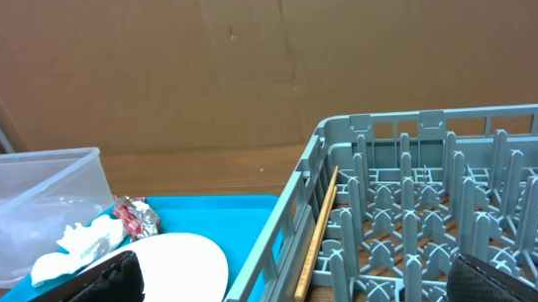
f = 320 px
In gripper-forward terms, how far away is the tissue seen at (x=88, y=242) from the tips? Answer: That'd be 0.237 m.
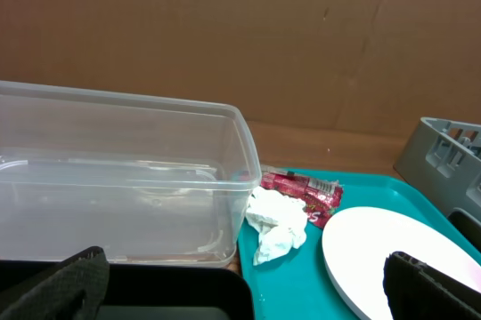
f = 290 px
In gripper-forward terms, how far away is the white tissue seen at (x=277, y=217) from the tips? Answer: That'd be 0.187 m.
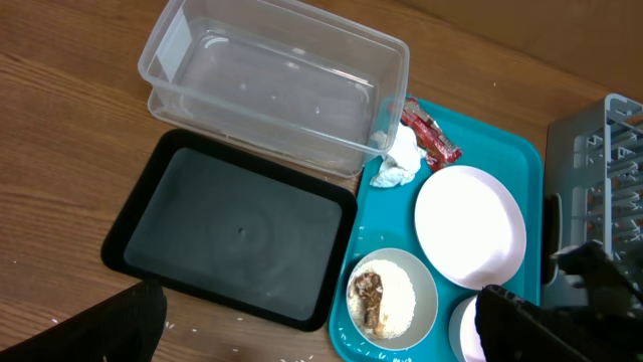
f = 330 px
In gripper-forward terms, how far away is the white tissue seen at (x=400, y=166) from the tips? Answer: That'd be 0.372 m.
